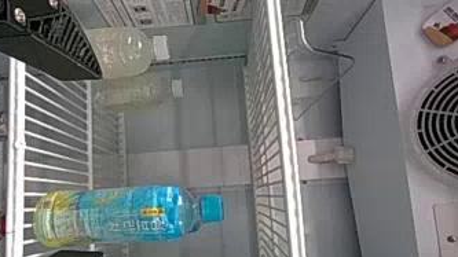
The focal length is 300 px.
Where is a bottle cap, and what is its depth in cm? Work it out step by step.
Pixel: (211, 202)
Endpoints: (212, 195), (212, 221)
Span in pixels = 221 - 195 = 26 px
True span: about 2.9 cm
Distance from the camera = focal length * true span / span in pixels = 300 * 2.9 / 26 = 33.5 cm
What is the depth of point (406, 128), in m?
0.428
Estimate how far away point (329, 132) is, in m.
0.634
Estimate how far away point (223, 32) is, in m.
0.542
